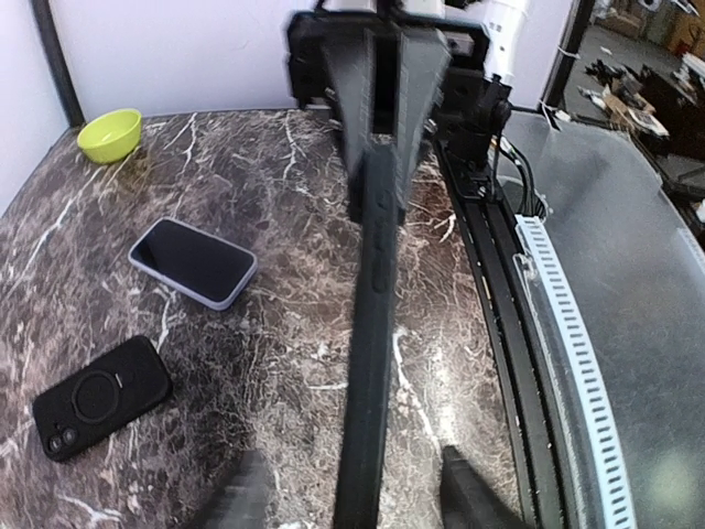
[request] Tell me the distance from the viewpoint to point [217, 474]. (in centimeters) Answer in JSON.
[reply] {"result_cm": 8.7}
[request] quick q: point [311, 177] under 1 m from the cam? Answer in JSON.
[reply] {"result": true}
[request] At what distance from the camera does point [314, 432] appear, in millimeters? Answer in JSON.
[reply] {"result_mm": 297}
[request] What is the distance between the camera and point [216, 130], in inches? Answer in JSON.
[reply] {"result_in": 22.6}
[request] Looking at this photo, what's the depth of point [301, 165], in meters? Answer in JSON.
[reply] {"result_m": 0.517}
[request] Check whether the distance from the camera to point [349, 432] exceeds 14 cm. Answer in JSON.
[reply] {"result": false}
